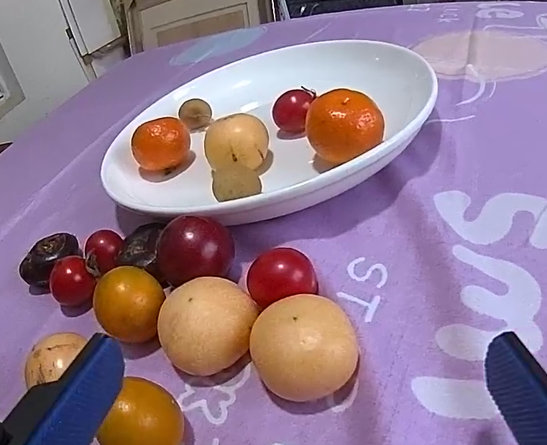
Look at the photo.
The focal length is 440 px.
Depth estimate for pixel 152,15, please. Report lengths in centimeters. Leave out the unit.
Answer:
147.7
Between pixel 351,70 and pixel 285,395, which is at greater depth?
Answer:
pixel 351,70
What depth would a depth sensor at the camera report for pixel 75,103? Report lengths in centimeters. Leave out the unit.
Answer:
67.0
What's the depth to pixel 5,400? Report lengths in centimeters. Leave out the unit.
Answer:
21.0
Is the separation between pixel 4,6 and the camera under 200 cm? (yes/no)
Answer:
yes
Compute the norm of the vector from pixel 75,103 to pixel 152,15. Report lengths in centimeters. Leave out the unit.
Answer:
99.6
